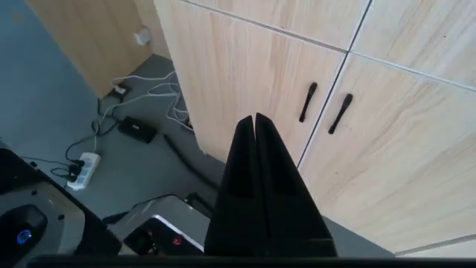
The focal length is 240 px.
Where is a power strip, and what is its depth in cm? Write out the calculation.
Location: (91, 158)
Edges: (74, 190), (92, 153)
Size in the image = sqrt((92 - 74)^2 + (190 - 153)^2) = 41 px
Real size ≈ 19.4 cm
Depth = focal length * real size / size in the image = 240 * 19.4 / 41 = 113.6 cm
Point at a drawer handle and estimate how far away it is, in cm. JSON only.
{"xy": [349, 97], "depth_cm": 50.0}
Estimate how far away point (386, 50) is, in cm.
39.2
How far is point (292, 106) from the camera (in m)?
0.63
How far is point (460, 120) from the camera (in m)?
0.42
